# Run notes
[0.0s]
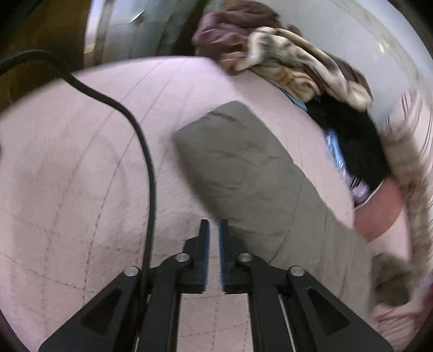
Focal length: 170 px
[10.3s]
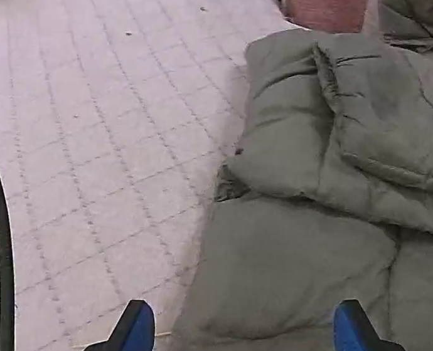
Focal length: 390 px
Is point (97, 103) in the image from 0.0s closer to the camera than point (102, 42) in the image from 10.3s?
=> Yes
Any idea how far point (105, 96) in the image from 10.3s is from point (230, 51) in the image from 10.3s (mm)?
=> About 140 millimetres
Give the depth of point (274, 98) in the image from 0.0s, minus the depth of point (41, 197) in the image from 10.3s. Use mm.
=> 83 millimetres
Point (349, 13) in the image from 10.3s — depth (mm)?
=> About 452 millimetres
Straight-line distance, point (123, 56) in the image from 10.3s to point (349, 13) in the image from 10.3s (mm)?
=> About 293 millimetres
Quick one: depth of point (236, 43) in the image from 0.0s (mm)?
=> About 236 millimetres
